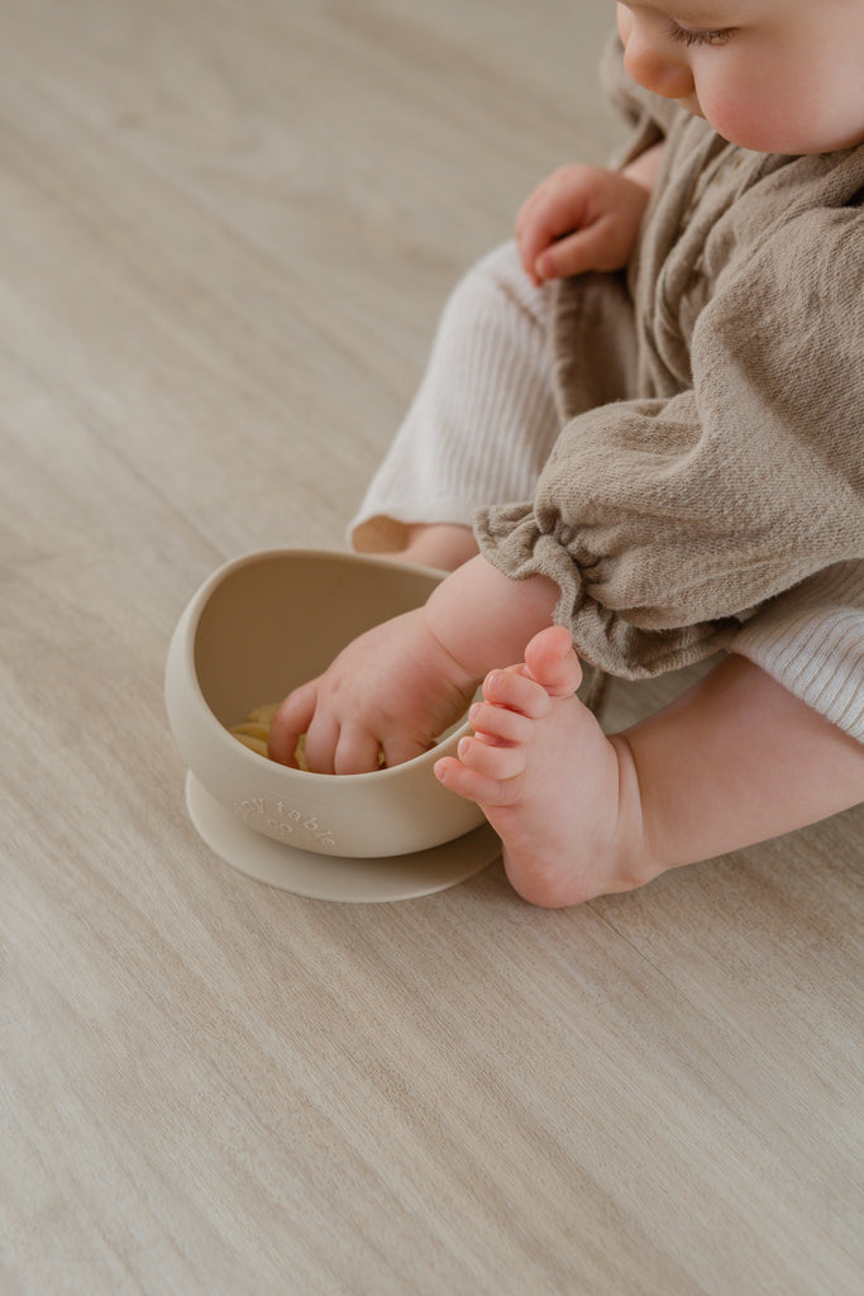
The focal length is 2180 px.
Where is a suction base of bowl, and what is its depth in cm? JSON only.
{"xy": [337, 867], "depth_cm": 77.4}
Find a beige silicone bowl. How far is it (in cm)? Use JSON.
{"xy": [270, 661], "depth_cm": 82.9}
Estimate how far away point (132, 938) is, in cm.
74.6
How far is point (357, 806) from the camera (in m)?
0.732
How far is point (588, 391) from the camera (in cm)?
86.8
